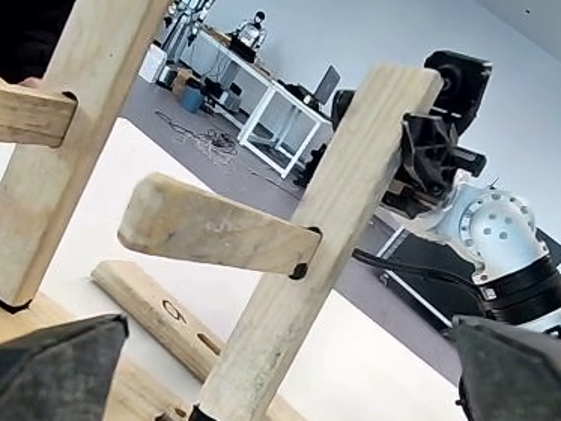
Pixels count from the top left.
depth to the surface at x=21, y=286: 9.9 inches
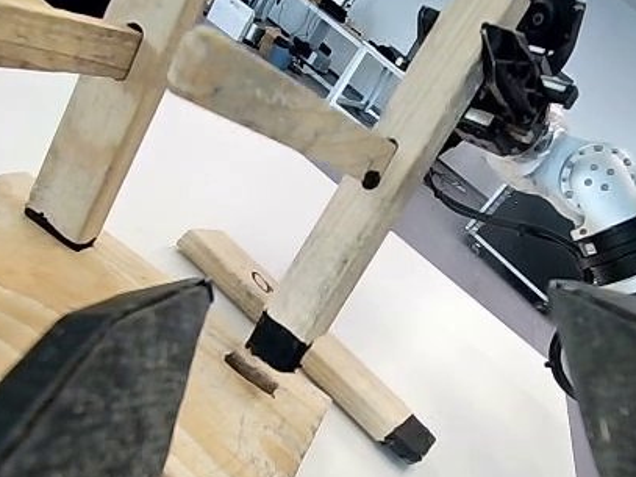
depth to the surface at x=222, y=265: 14.1 inches
